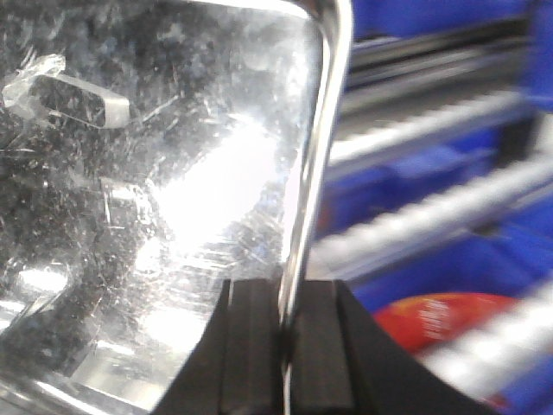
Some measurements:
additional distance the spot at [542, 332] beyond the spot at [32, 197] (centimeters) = 16.2
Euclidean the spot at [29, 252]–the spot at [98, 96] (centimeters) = 7.2
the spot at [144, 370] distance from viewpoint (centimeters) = 16.6
